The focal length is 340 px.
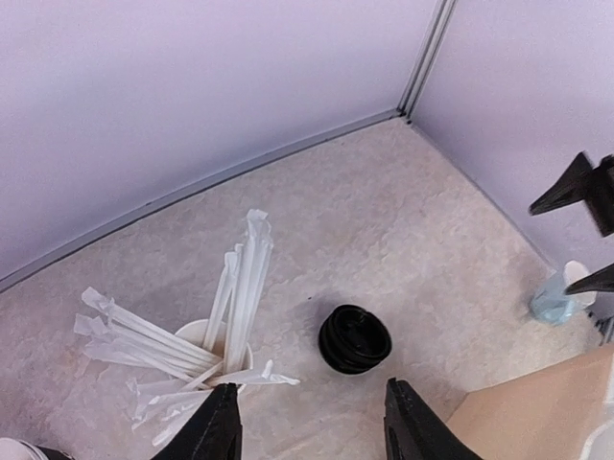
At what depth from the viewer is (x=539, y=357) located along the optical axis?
0.467 m

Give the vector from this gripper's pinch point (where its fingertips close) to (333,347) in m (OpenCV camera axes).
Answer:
(0.029, 0.089, 0.296)

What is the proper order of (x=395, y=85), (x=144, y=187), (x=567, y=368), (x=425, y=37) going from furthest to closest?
(x=395, y=85) > (x=425, y=37) > (x=144, y=187) > (x=567, y=368)

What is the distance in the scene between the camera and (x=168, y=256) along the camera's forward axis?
483mm

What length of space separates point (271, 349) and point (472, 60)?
2.261 feet

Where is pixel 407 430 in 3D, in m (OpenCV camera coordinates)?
(0.025, 0.050, 0.073)

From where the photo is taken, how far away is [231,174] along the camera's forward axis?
1.980 feet

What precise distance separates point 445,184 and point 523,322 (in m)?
0.320

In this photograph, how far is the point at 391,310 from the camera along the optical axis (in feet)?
1.600

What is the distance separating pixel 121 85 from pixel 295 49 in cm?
27.4

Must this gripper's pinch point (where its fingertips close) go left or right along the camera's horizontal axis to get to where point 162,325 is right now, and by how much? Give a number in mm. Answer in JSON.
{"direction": "left", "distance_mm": 200}

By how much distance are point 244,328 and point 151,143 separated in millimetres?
326

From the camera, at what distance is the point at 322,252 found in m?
0.527

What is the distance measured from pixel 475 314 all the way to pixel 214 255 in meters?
0.429

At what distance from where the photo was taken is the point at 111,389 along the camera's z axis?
14.13 inches

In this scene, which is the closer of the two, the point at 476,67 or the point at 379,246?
the point at 379,246

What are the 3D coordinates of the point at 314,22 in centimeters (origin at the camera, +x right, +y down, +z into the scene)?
(1.0, -32.9, 46.6)

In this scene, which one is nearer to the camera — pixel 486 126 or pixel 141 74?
pixel 141 74

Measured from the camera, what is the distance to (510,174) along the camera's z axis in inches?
26.24

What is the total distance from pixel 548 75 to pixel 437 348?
1.794ft

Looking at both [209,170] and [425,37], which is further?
[425,37]

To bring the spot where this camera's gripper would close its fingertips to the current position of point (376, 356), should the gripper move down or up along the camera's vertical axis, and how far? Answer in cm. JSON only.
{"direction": "down", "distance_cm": 10.1}

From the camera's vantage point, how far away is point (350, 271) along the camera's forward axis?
0.515 metres

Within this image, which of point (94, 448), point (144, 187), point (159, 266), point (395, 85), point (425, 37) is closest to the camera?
point (94, 448)

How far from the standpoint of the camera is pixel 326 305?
478 mm

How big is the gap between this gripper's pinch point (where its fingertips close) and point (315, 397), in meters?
0.349

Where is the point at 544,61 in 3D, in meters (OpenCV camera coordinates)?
(0.453, -0.324, 0.482)
